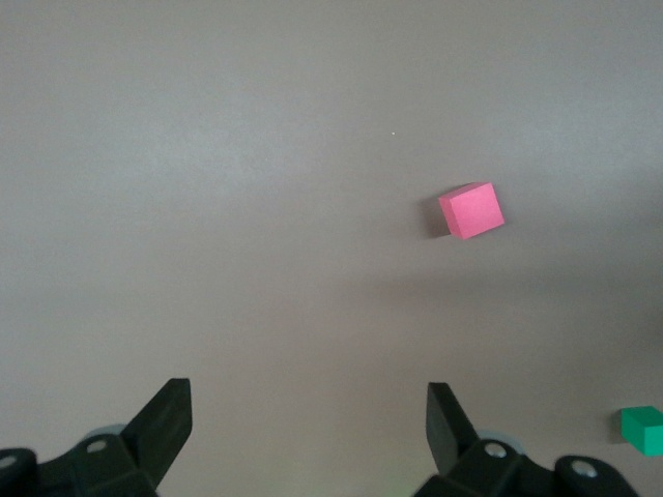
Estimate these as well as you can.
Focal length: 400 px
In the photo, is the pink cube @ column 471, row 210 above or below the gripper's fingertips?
Above.
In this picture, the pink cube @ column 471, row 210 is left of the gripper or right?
Right.
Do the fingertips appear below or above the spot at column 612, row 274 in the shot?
Below.
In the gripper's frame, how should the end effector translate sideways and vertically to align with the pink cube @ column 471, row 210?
Right by 192 mm and up by 86 mm.
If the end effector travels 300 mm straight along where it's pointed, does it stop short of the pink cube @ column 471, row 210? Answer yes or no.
Yes.
